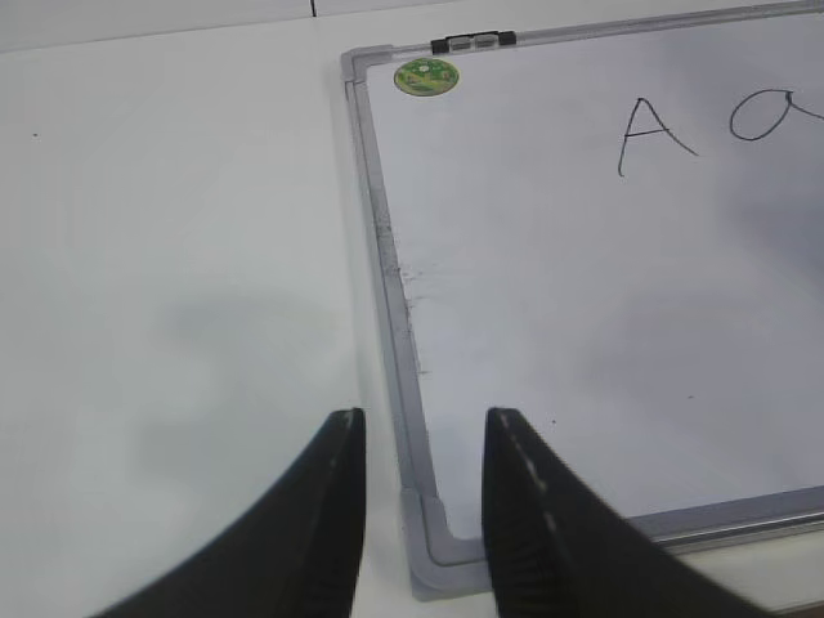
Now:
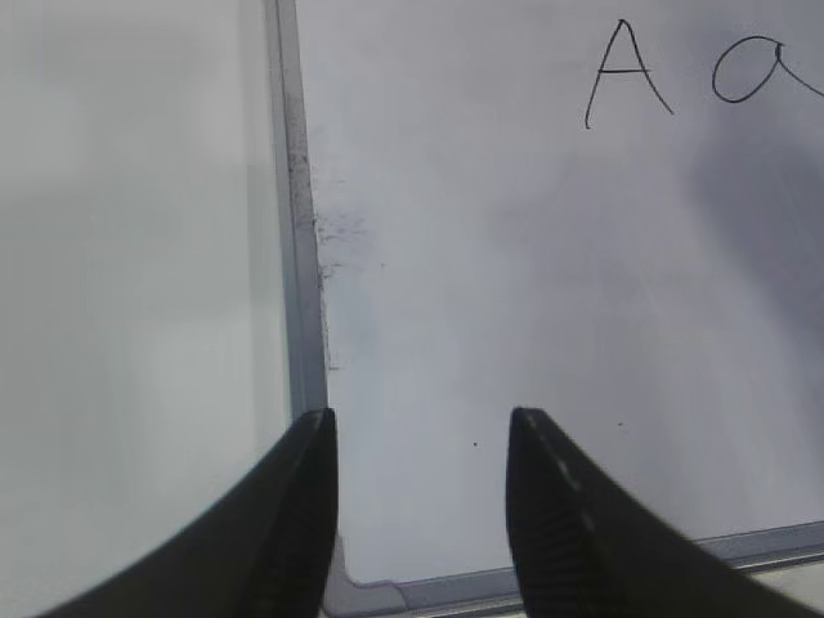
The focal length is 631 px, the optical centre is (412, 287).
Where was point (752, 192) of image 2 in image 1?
[786, 203]
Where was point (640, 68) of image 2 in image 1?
[662, 128]
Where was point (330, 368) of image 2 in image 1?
[420, 373]
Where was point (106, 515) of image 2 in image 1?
[250, 492]
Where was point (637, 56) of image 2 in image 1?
[658, 120]
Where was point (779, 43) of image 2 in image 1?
[788, 91]
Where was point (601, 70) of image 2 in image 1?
[627, 134]
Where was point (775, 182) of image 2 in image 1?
[807, 193]
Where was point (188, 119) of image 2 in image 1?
[301, 214]
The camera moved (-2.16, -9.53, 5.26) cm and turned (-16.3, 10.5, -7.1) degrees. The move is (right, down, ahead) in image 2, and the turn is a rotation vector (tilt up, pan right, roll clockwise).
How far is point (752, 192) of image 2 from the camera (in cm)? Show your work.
In image 1: (786, 203)
Lens distortion: small
Corrected for the turn = (786, 203) rotated by (16.3, -10.5, 7.1) degrees = (681, 65)
Disparity in y = 65 - 192 = -127 px
Pixels from centre = 65 - 287 = -222 px
Depth = (focal length · move down - pixels from centre · move ahead) / disparity = (631 · (-9.53) - (-222) · 5.26) / (-127) = (-6013.43 - (-1167.72)) / (-127) = -4845.71 / (-127) = 38.2 cm
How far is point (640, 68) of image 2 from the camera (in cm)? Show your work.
In image 1: (662, 128)
Lens distortion: small
Corrected for the turn = (662, 128) rotated by (16.3, -10.5, 7.1) degrees = (585, -38)
Disparity in y = -38 - 68 = -106 px
Pixels from centre = -38 - 287 = -325 px
Depth = (focal length · move down - pixels from centre · move ahead) / disparity = (631 · (-9.53) - (-325) · 5.26) / (-106) = (-6013.43 - (-1709.5)) / (-106) = -4303.93 / (-106) = 40.6 cm
